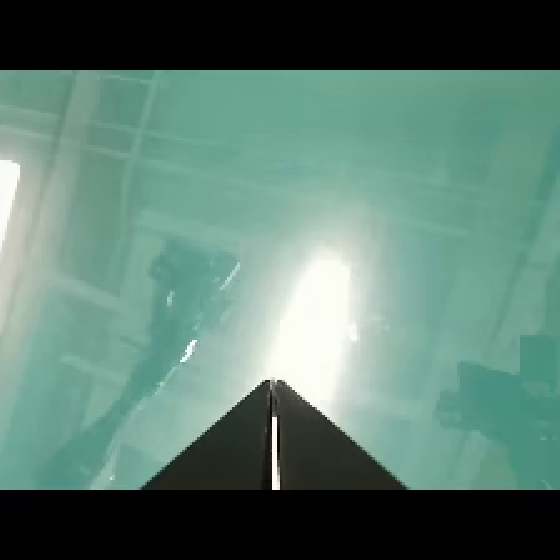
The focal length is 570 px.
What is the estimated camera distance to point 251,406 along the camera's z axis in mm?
146

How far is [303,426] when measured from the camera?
0.441 ft

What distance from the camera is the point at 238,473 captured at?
0.109 meters

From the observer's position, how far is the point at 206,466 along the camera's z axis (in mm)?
112

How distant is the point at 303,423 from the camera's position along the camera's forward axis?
0.136 metres

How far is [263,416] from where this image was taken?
13.9cm

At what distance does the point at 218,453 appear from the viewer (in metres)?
0.118

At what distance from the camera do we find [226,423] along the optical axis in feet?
0.441

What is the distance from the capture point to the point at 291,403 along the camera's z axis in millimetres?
149
